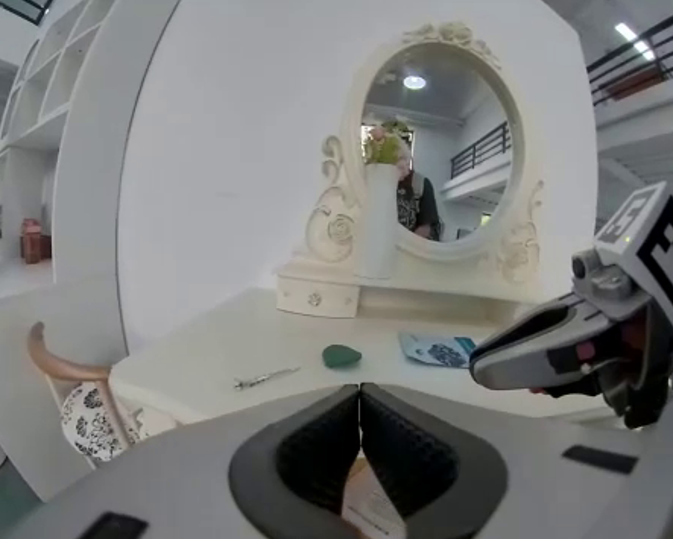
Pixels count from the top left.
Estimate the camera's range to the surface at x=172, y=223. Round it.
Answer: 63 cm.
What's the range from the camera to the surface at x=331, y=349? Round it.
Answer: Maybe 32 cm.
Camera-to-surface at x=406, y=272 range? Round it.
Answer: It's 56 cm away.
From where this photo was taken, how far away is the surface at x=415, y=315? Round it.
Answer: Looks like 53 cm.
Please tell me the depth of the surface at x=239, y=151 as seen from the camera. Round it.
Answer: Maybe 57 cm.
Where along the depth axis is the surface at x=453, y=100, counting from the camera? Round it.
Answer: About 51 cm from the camera.
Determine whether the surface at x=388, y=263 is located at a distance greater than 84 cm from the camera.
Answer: No
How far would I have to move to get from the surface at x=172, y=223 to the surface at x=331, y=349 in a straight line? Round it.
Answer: My estimate is 64 cm.
